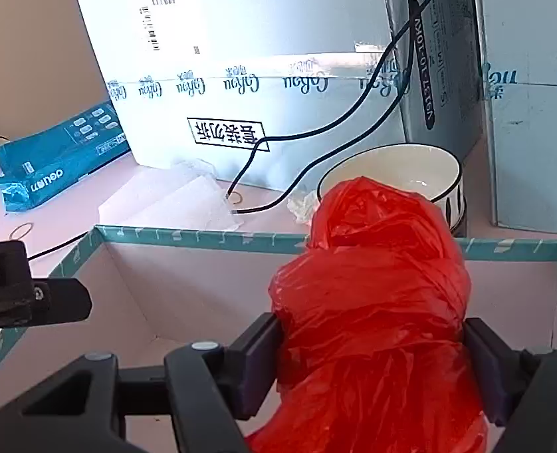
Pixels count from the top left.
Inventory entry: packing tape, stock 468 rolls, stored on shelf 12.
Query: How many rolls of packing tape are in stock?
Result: There are 468 rolls of packing tape in stock.
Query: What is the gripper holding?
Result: A red plastic bag
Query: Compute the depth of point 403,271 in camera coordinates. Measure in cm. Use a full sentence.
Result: Point 403,271 lies at roughly 12.0 cm from the camera.
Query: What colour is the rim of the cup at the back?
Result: Black
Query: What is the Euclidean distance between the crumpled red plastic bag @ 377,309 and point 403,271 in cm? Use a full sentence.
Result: Measured point to point, the crumpled red plastic bag @ 377,309 and point 403,271 are 1.3 cm apart.
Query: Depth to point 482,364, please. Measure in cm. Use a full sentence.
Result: Point 482,364 appears at a camera distance of 10.0 cm.
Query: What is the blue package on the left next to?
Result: A large box with printed lettering
